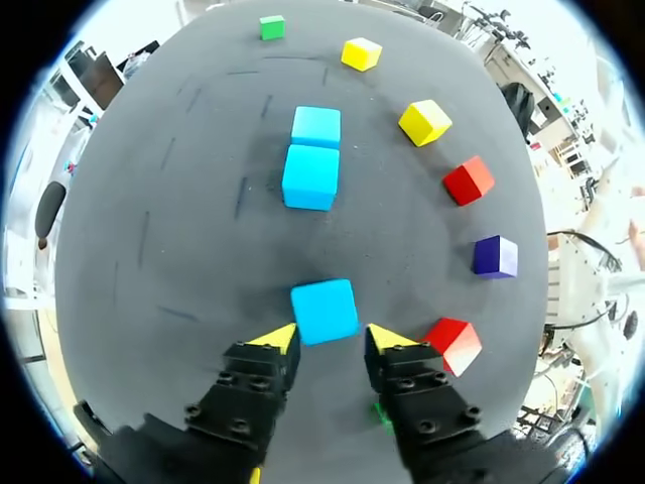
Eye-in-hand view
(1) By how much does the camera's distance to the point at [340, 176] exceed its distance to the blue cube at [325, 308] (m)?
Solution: 0.044 metres.
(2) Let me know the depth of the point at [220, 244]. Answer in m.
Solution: 0.128 metres.
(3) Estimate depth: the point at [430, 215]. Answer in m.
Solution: 0.154 metres.
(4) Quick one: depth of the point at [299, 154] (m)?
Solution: 0.113 metres.
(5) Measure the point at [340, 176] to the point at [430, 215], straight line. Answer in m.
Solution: 0.077 metres.
